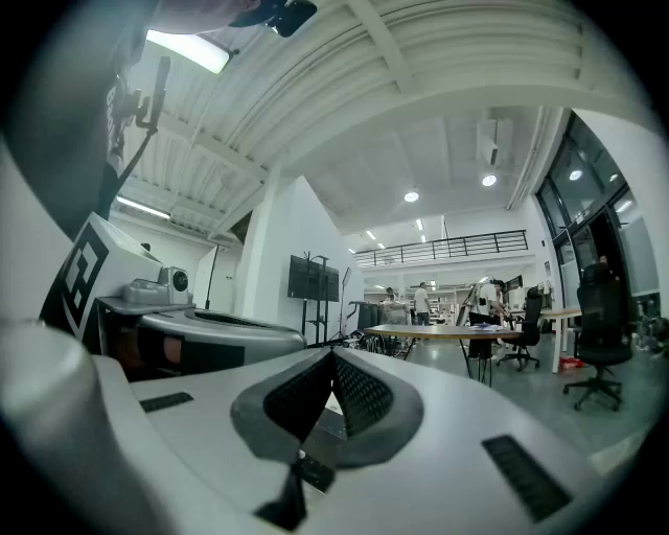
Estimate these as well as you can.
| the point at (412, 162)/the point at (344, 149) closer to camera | point at (344, 149) |
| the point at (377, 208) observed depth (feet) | 22 |
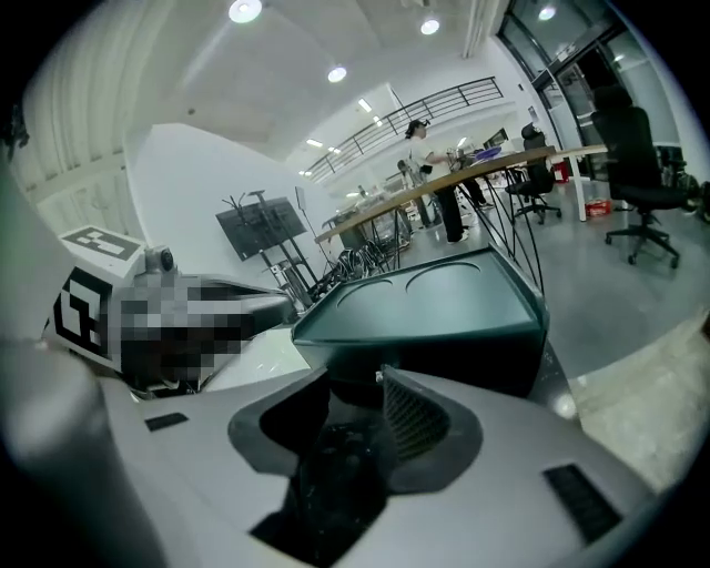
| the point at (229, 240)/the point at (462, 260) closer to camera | point at (462, 260) |
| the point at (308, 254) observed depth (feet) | 9 |
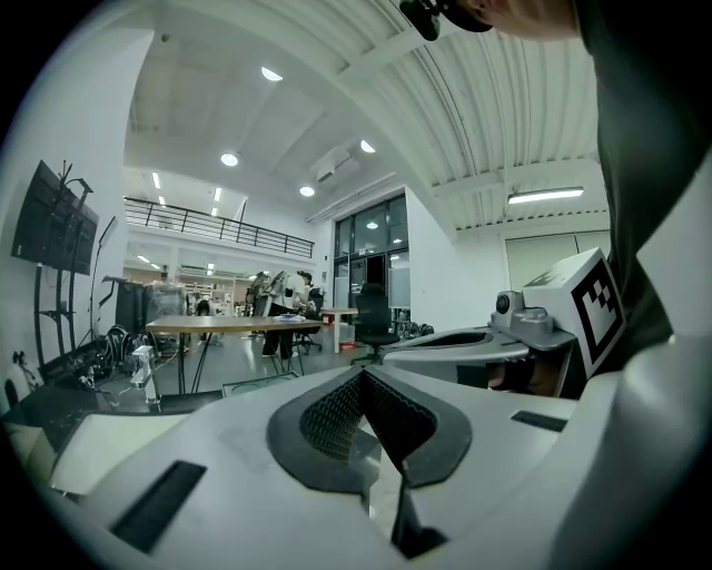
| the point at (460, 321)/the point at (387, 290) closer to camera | point at (460, 321) |
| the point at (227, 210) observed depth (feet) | 20 |
